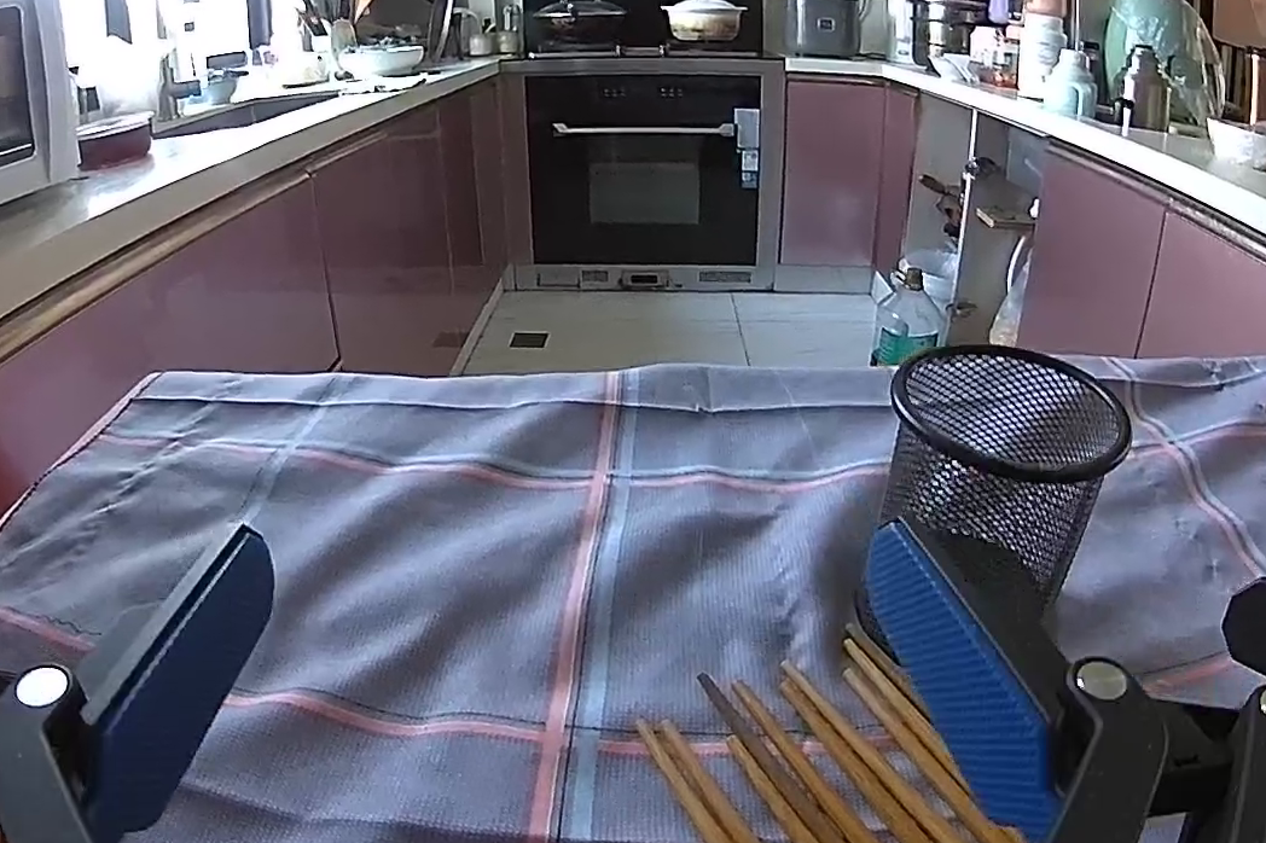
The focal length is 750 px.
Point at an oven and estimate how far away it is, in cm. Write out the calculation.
Position in the image: (654, 169)
Edges: (512, 173), (780, 173)
Size in pixels = 780 - 512 = 268 px
Physical size ≈ 89.8 cm
Depth = focal length × physical size / size in pixels = 750 × 89.8 / 268 = 251.3 cm
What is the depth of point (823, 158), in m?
2.331
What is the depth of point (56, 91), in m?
0.644
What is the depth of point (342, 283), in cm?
117.5
